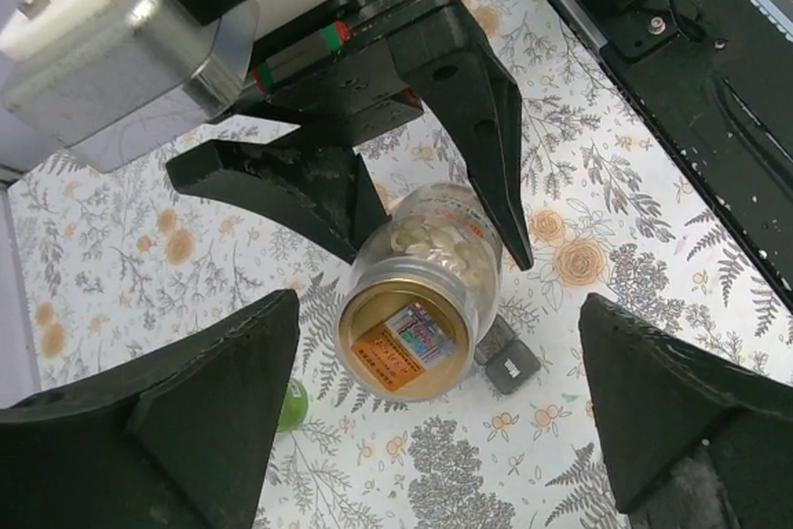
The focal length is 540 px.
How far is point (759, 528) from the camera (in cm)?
6.7
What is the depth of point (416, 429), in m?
0.457
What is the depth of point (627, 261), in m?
0.432
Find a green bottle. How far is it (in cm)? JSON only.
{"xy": [295, 405], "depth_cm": 47.9}
